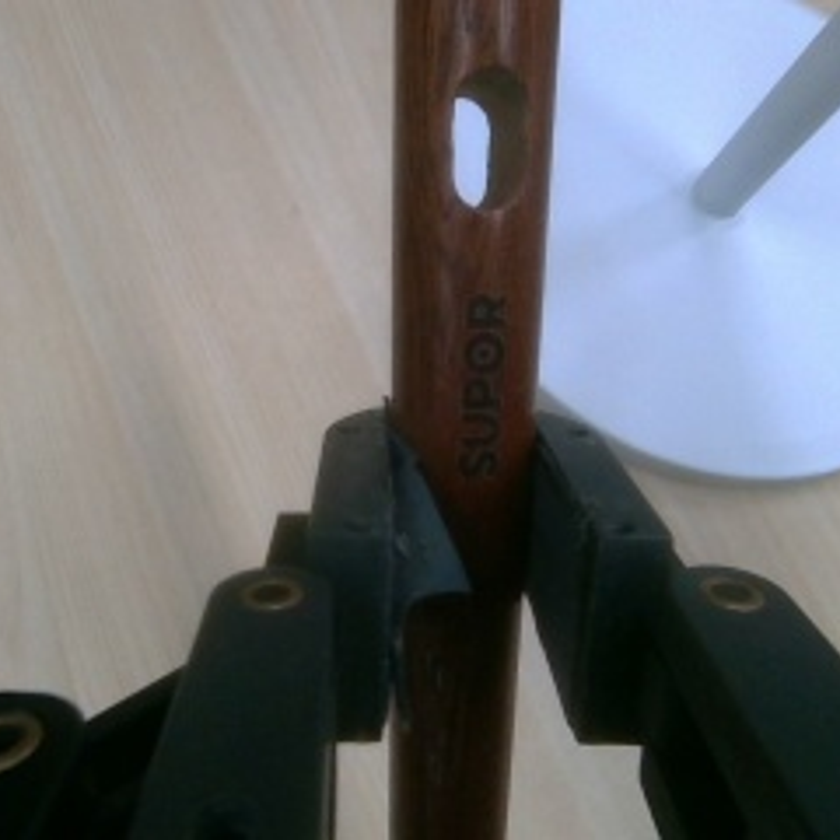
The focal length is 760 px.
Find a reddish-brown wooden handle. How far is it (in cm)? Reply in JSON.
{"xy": [474, 43], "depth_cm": 7.9}
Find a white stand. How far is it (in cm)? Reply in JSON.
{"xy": [764, 334], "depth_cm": 26.3}
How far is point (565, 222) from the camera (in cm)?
26.5
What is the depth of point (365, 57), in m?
0.284
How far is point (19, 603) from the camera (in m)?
0.216
